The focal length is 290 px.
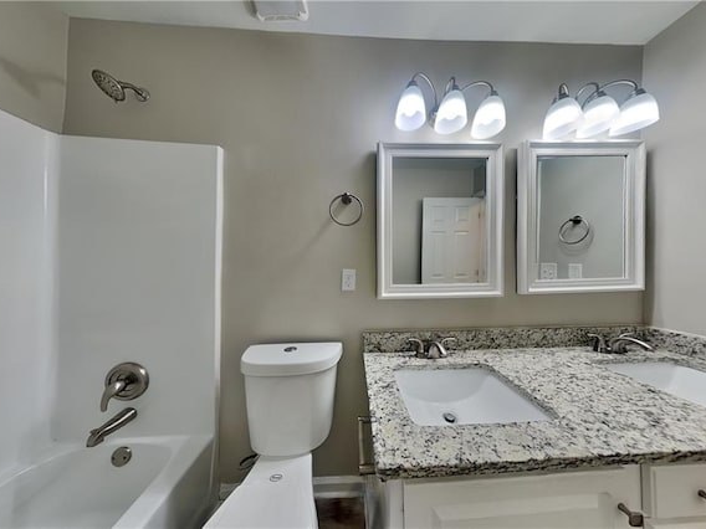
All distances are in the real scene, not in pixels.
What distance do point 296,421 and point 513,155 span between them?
1.54 metres

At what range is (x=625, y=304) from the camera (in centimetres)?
140

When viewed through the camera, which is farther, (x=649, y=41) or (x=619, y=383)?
(x=649, y=41)

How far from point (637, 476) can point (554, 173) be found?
3.93 ft

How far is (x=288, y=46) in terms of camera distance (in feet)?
4.50

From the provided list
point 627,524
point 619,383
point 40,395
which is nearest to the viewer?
point 627,524

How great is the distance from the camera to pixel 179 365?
1308 millimetres

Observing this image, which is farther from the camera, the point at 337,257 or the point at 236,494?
the point at 337,257

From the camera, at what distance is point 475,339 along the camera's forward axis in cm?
137

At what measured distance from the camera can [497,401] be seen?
1.07 meters

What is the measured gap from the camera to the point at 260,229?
53.8 inches

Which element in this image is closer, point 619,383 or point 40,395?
point 619,383

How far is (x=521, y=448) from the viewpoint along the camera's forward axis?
651mm

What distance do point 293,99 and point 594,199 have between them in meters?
1.51

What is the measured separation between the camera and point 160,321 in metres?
1.31

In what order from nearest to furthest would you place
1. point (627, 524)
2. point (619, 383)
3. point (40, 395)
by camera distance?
point (627, 524), point (619, 383), point (40, 395)

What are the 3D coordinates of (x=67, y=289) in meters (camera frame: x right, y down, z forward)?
(-1.22, 0.11, 1.28)

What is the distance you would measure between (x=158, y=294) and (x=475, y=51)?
6.13ft

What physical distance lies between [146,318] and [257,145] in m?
0.92

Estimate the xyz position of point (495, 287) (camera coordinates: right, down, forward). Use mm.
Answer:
(667, 107, 1344)

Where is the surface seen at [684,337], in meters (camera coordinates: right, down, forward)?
(1.43, 0.31, 1.22)

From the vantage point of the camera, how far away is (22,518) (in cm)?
106

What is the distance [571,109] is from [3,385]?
2501 mm
